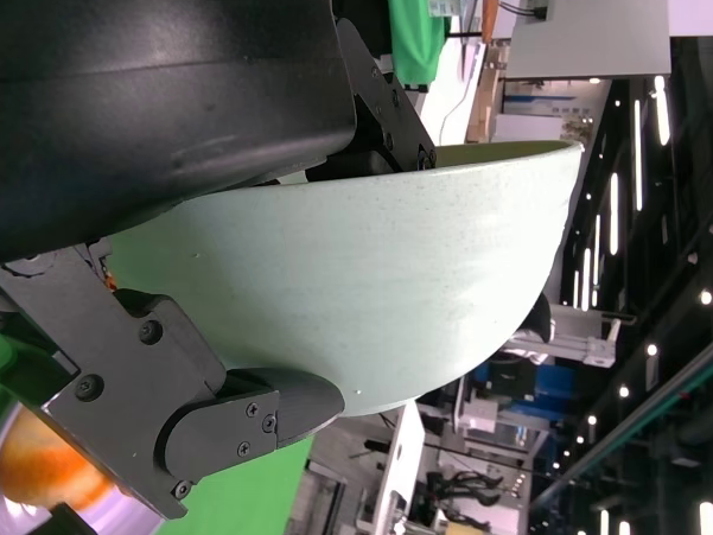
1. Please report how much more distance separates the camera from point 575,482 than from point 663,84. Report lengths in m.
Point 575,482 is 0.86 m farther back.
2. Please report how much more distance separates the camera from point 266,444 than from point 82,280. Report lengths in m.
Point 266,444 is 0.03 m farther back.
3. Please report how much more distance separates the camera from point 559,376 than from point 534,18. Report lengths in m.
Point 559,376 is 4.58 m farther back.
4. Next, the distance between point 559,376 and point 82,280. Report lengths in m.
It comes to 6.37 m.
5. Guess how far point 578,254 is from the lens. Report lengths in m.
5.51 m from the camera.
